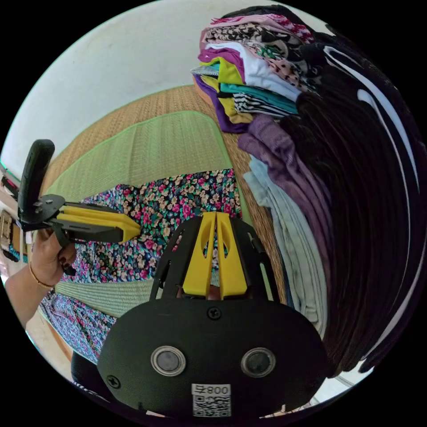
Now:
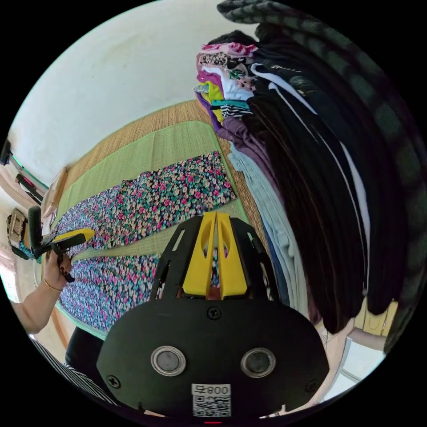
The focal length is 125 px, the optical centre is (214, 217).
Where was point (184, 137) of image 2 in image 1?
[176, 133]
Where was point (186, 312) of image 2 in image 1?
on the gripper
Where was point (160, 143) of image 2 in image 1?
[143, 140]
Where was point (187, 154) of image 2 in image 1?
[180, 161]
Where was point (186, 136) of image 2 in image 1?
[179, 132]
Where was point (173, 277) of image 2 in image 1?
on the gripper
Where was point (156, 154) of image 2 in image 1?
[136, 159]
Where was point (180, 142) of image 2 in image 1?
[170, 141]
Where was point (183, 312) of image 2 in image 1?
on the gripper
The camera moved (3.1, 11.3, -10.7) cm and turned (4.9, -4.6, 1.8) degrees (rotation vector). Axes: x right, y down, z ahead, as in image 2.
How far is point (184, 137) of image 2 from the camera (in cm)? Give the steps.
Same point in image 1: (176, 133)
Lens distortion: too large to triangulate
Estimated depth: about 41.9 cm
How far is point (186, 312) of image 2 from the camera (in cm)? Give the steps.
Same point in image 1: it moves with the camera, so can't triangulate
Estimated depth: about 4.4 cm
